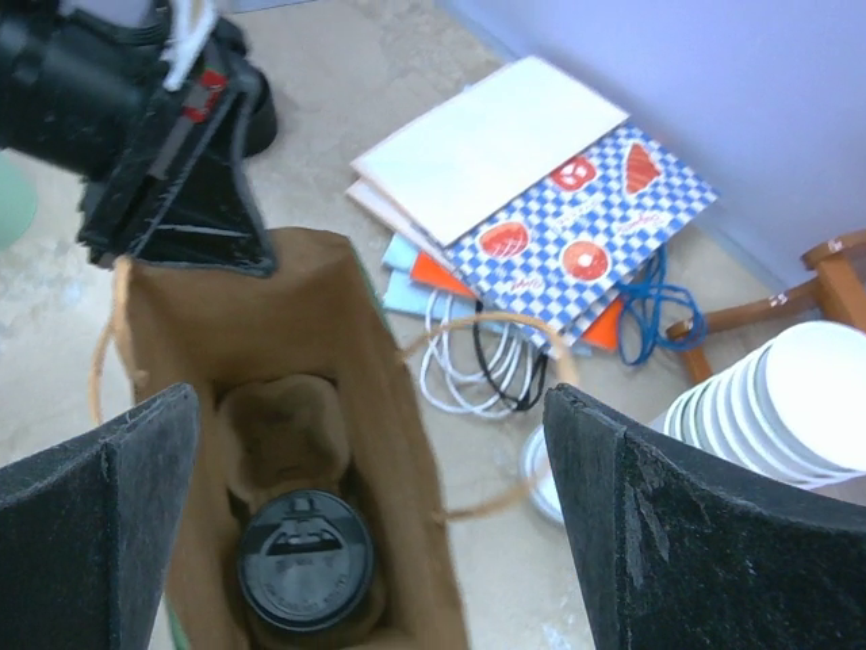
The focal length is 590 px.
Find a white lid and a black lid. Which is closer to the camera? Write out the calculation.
White lid: pixel (846, 400), depth ≈ 32.7 cm
Black lid: pixel (305, 545), depth ≈ 38.0 cm
Depths: 32.7 < 38.0
Closer to the camera: white lid
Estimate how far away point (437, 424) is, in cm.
54.0
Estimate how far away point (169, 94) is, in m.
0.202
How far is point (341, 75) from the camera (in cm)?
68.9
